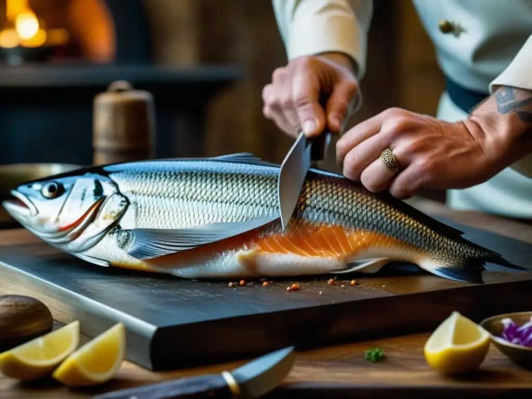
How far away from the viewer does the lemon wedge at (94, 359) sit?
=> 1.14 meters
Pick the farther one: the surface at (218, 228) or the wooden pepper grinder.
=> the wooden pepper grinder
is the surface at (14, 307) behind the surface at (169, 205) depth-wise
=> no
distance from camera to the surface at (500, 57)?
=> 1.73 meters
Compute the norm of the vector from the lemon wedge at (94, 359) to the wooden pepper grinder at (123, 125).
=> 0.85 meters
